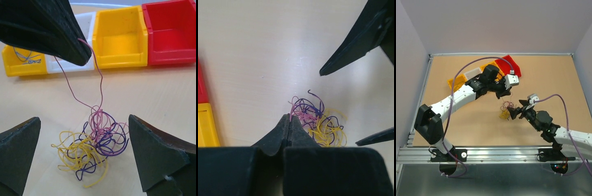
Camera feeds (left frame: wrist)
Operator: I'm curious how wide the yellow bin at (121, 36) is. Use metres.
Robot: 0.118 m
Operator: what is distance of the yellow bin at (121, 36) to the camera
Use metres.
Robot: 0.476 m
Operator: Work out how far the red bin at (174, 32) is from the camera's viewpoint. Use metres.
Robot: 0.442 m
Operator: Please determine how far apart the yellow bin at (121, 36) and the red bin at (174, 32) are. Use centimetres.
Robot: 14.5 cm
